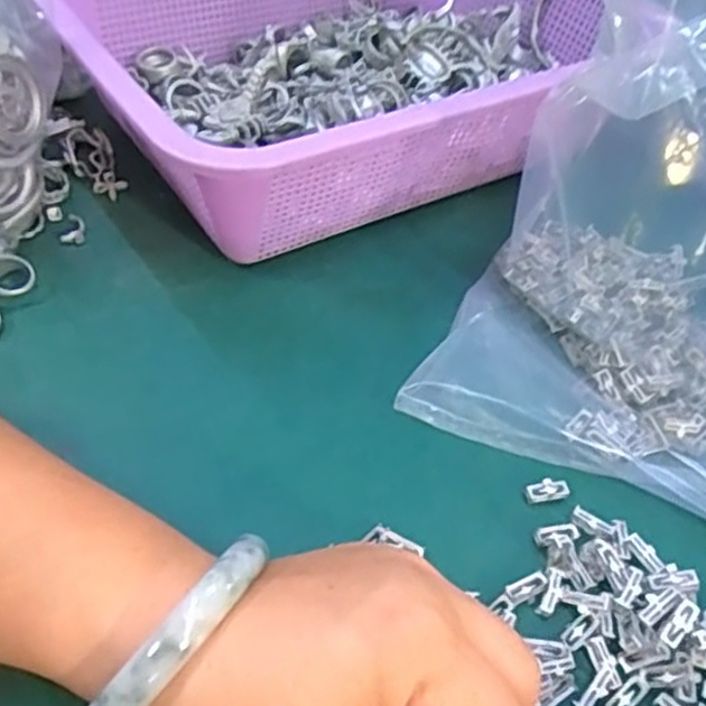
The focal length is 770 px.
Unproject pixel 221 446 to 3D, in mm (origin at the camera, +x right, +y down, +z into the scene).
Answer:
(-51, 37, 300)

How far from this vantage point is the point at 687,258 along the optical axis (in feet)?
1.24

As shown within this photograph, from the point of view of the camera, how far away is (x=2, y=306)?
0.33m

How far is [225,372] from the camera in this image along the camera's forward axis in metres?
0.32

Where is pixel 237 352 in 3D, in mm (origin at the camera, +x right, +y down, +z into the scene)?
(-50, 0, 330)

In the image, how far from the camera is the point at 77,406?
0.30 metres

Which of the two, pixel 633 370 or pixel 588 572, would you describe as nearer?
pixel 588 572

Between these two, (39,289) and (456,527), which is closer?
(456,527)

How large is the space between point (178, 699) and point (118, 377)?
0.16 metres

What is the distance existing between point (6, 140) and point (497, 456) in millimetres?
244

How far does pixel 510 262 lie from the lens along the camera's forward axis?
1.227 feet

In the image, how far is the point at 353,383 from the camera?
326 mm

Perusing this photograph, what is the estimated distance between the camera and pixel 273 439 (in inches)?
11.93

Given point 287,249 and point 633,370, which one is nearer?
point 633,370

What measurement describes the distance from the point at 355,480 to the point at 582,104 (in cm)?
21.4

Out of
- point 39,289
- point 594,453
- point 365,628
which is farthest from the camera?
point 39,289

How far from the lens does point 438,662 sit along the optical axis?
0.18 m

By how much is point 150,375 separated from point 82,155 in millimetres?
159

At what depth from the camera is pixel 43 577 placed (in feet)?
0.64

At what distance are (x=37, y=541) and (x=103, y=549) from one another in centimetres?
1.7

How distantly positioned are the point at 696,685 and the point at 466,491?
10.0cm

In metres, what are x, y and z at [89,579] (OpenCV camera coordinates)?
(-0.068, 0.058, 0.197)

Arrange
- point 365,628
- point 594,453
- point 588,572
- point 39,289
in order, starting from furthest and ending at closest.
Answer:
point 39,289 > point 594,453 > point 588,572 > point 365,628
